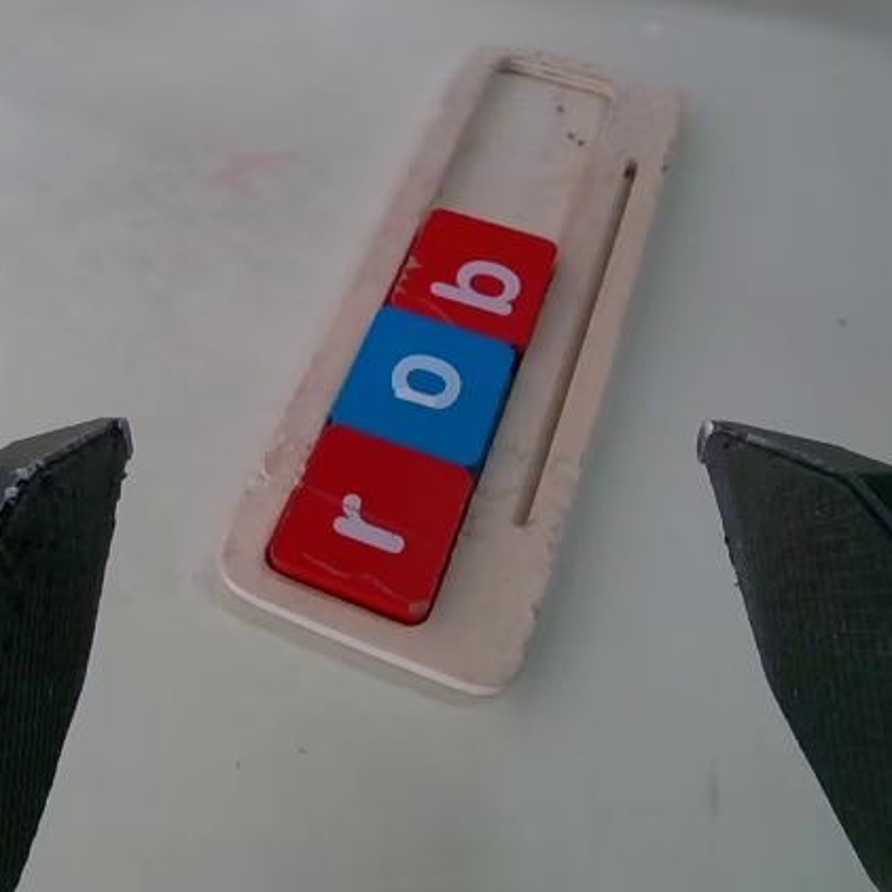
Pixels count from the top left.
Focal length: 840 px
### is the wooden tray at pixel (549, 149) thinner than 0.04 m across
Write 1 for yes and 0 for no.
0

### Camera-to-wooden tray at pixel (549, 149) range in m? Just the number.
0.22

